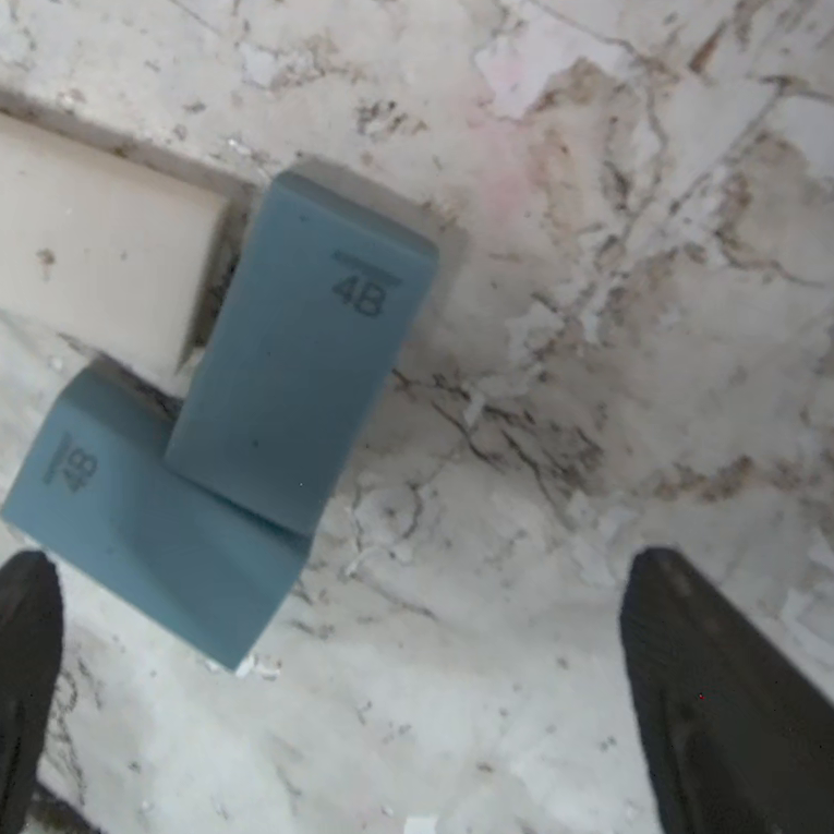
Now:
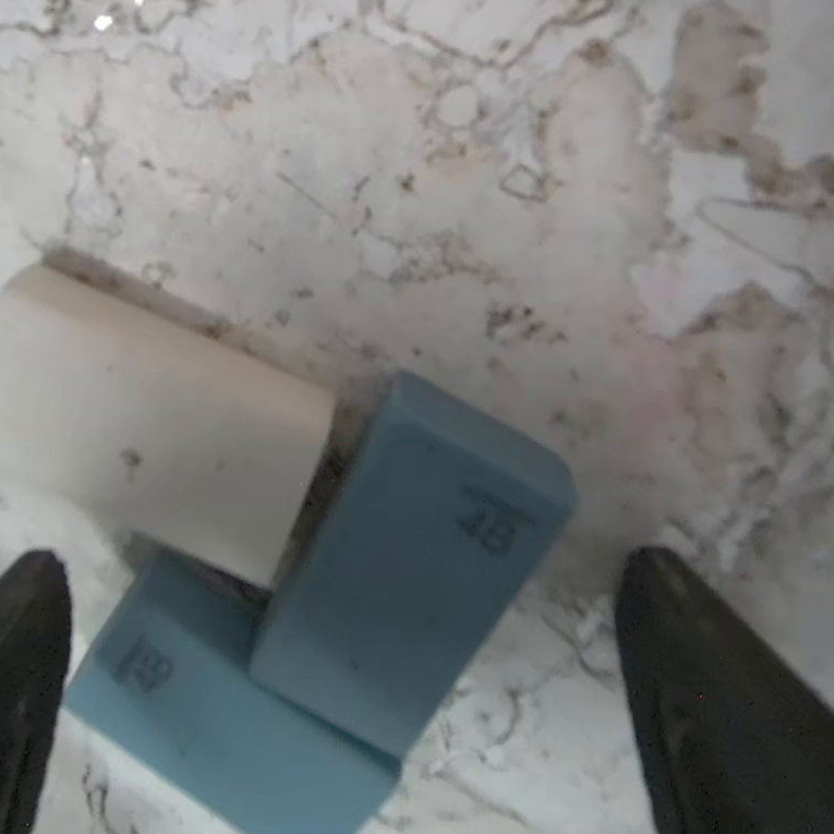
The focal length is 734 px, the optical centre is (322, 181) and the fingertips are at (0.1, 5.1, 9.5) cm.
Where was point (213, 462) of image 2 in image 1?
[117, 254]
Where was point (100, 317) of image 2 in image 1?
[13, 133]
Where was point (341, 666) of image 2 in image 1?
[244, 447]
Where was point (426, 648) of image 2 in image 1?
[318, 418]
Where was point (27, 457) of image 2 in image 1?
out of view
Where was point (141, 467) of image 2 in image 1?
[55, 265]
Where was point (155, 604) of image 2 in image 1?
[77, 406]
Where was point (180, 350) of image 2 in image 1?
[86, 160]
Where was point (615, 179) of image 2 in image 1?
out of view
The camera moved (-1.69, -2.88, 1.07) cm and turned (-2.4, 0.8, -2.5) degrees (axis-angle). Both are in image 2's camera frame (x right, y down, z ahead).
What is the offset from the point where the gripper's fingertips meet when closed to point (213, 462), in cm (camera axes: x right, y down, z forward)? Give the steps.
Match in image 1: (117, 254)
Lens distortion: small
With the camera's turn undone = (117, 254) rotated by (2.4, -0.8, 2.5) degrees = (104, 214)
Disparity in y = 214 − 462 = -248 px
Pixels from centre = 214 − 181 = 33 px
Depth = (focal length × move down − pixels from centre × move ahead) / disparity = (734 × (-2.88) − 33 × 1.07) / (-248) = (-2113.92 − 35.31) / (-248) = -2149.23 / (-248) = 8.7 cm
Right of the camera ≈ -1.3 cm
Down from the camera ≈ 3.1 cm
From the fingertips = (right, down, depth) − fingertips = (-1.3, 3.1, 8.7) − (0.1, 5.1, 9.5) = (-1.4, -2.0, -0.8) cm
If I closed now, would that point be between the fingertips? no
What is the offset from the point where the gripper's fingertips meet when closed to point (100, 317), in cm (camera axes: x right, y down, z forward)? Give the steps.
Match in image 1: (13, 133)
Lens distortion: small
With the camera's turn undone = (13, 133) rotated by (2.4, -0.8, 2.5) degrees = (3, 88)
Disparity in y = 88 − 317 = -229 px
Pixels from centre = 88 − 181 = -93 px
Depth = (focal length × move down − pixels from centre × move ahead) / disparity = (734 × (-2.88) − (-93) × 1.07) / (-229) = (-2113.92 − (-99.51)) / (-229) = -2014.41 / (-229) = 8.8 cm
Right of the camera = (x − centre x) × depth / focal length = (100 − 322) × 8.8 / 734 = -2.7 cm
Down from the camera = (y − centre y) × depth / focal length = (317 − 181) × 8.8 / 734 = 1.6 cm
From the fingertips = (right, down, depth) − fingertips = (-2.7, 1.6, 8.8) − (0.1, 5.1, 9.5) = (-2.8, -3.5, -0.7) cm
If I closed now, would that point be between the fingertips? no
